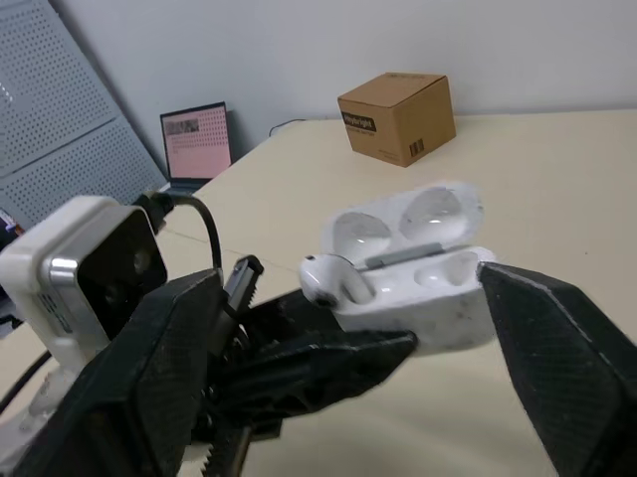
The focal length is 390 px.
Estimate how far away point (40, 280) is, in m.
0.12
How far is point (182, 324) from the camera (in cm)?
7.5
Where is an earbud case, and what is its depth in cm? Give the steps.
Pixel: (405, 238)
Edges: (398, 194), (426, 353)
Apparent span = sqrt((426 - 398)^2 + (353 - 194)^2) = 161 px
Real span ≈ 5.1 cm
Distance = focal length * real span / apparent span = 390 * 5.1 / 161 = 12.4 cm
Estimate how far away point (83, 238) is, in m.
0.14
